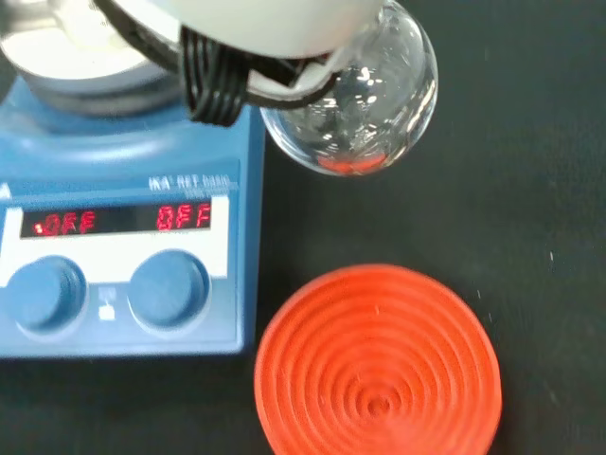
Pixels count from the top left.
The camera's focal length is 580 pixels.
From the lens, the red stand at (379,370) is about 262 millimetres away.
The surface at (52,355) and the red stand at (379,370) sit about 149 millimetres from each other.
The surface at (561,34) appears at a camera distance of 352 millimetres.
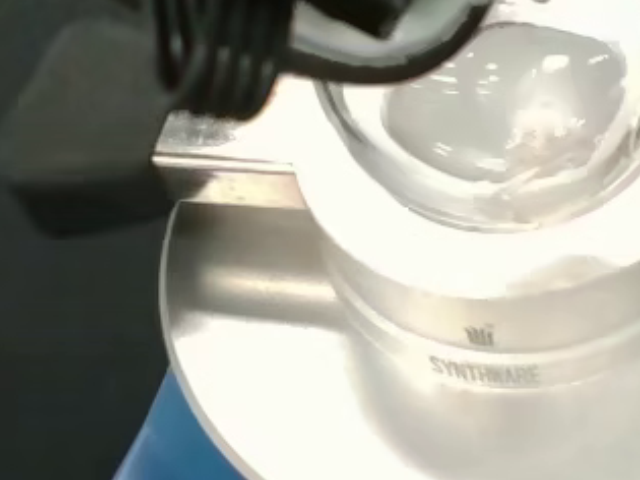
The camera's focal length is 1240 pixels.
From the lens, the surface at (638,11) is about 189 millimetres away.
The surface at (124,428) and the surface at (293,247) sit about 100 millimetres from each other.
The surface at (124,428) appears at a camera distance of 314 millimetres.
